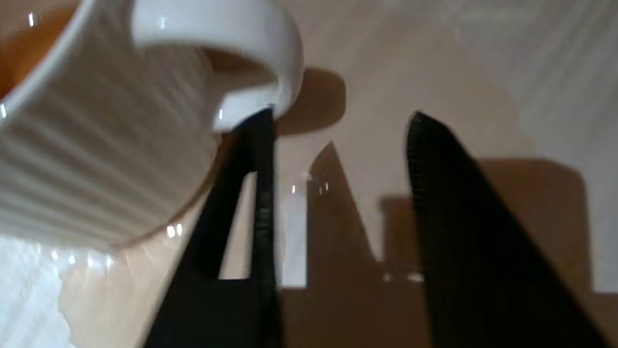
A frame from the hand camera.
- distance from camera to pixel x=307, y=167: 18.0 cm
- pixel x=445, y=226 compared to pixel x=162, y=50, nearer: pixel x=445, y=226
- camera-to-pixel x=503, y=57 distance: 18.2 cm
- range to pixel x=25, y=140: 10.7 cm
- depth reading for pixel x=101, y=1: 10.3 cm
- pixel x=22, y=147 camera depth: 10.8 cm
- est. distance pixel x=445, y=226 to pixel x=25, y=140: 8.7 cm
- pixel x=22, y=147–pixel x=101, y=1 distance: 3.6 cm
